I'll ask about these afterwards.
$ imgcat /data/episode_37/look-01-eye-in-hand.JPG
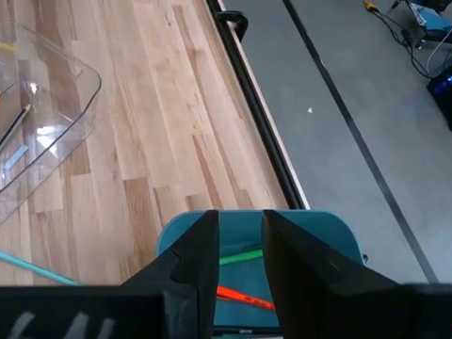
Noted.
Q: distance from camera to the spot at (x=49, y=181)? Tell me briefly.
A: 0.436 metres or so.
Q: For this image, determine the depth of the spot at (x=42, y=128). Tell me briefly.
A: About 0.466 metres.
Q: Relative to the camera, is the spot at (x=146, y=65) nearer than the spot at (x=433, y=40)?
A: Yes.
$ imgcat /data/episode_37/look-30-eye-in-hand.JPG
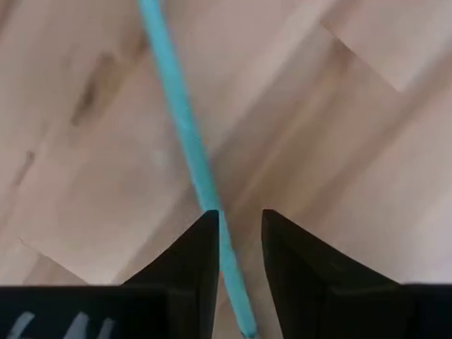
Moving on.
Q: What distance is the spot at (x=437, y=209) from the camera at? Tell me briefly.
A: Its depth is about 0.133 metres.
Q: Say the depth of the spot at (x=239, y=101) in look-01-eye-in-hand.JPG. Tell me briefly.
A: That's 0.637 metres.
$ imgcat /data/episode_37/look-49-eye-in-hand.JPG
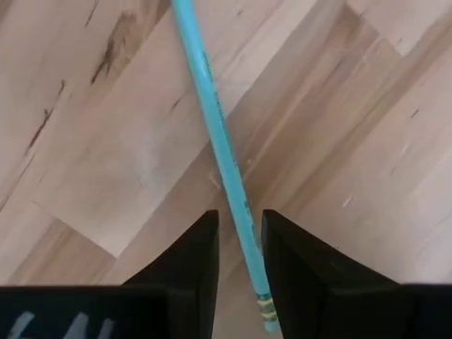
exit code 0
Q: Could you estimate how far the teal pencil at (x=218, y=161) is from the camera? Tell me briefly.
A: Roughly 0.128 metres.
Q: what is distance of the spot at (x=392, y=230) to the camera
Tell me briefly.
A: The depth is 0.144 metres.
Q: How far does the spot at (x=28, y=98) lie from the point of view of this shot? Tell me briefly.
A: Estimated at 0.118 metres.
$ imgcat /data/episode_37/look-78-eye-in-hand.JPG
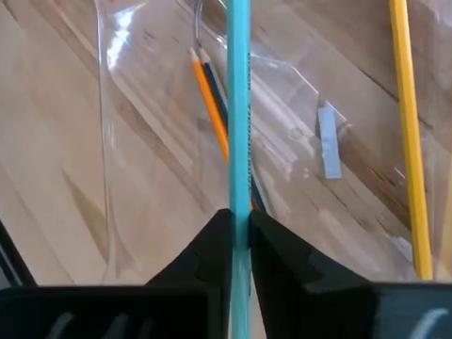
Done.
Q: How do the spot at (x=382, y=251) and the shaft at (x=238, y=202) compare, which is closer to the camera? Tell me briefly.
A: The shaft at (x=238, y=202) is the nearer one.
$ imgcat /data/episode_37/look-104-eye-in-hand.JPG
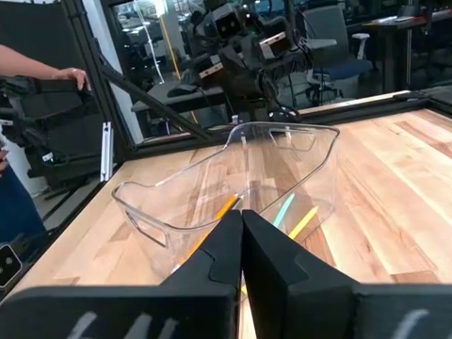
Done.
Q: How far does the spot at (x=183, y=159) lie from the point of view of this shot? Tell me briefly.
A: Maybe 0.706 metres.
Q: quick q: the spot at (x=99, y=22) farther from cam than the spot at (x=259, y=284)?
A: Yes.
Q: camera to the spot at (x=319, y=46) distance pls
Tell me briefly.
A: Its depth is about 1.102 metres.
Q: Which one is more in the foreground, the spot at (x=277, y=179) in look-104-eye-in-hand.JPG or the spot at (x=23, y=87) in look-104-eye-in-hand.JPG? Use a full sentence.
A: It looks like the spot at (x=277, y=179) in look-104-eye-in-hand.JPG is nearer.
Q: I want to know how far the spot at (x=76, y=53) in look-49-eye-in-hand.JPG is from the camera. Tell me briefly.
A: I'd say 0.117 metres.
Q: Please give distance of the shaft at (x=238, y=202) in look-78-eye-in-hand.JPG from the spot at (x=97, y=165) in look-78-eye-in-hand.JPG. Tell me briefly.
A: 0.210 metres
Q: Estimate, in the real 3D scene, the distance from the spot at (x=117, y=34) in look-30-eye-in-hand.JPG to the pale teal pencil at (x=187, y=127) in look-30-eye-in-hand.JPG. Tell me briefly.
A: About 0.043 metres.
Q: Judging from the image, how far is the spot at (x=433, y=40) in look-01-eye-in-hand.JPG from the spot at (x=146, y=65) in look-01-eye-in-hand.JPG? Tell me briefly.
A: That's roughly 3.387 metres.
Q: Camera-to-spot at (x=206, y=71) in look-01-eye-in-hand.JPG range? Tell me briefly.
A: Maybe 0.643 metres.
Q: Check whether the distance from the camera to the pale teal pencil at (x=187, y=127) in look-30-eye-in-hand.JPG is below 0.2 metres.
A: Yes.
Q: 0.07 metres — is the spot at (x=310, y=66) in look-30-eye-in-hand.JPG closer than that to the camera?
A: No.
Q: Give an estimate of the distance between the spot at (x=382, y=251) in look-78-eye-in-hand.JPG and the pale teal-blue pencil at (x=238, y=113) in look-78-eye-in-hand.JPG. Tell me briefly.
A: The distance is about 0.143 metres.
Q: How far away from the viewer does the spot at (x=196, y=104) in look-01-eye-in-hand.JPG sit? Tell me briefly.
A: It's roughly 0.595 metres from the lens.
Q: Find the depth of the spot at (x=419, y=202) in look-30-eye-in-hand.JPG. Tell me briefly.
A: 0.132 metres, roughly.
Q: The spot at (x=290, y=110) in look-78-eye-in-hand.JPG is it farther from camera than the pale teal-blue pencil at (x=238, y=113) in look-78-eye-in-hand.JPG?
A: Yes.
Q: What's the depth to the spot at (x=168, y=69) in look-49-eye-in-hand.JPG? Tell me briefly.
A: It's roughly 0.122 metres from the lens.
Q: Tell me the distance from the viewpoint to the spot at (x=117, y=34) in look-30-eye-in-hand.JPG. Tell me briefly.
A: Depth: 0.113 metres.
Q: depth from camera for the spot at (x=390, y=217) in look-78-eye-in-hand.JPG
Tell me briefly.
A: 0.179 metres.
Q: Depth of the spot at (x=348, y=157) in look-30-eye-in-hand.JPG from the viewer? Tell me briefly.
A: I'd say 0.127 metres.
